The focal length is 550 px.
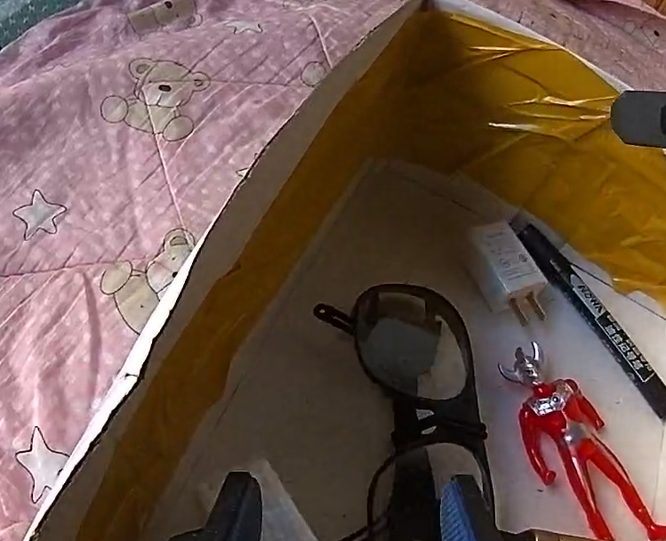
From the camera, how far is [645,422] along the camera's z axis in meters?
0.257

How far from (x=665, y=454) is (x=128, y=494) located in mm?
266

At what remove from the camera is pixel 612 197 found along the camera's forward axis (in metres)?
0.269

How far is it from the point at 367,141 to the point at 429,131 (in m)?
0.037

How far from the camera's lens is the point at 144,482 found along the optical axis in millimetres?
159

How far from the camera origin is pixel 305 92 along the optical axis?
33.9cm

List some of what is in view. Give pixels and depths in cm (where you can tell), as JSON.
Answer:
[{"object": "white plug charger", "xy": [506, 269], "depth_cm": 27.2}, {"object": "black marker", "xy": [608, 322], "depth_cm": 27.8}, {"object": "white box", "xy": [208, 295]}]

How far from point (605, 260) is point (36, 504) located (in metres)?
0.322

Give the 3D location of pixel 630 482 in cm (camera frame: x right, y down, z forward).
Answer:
(14.3, 9.7, 21.9)

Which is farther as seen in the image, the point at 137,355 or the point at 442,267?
the point at 442,267

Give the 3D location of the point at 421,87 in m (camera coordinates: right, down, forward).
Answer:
(0.045, -0.096, 0.272)

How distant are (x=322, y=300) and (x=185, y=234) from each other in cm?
7.8

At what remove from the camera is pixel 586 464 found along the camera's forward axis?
0.759ft

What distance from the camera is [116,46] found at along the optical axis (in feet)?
1.143

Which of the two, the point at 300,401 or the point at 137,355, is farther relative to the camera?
the point at 300,401

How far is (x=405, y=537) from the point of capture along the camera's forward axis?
0.198 metres

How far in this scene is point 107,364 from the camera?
226 millimetres

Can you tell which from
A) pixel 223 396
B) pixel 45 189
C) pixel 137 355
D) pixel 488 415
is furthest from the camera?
pixel 45 189
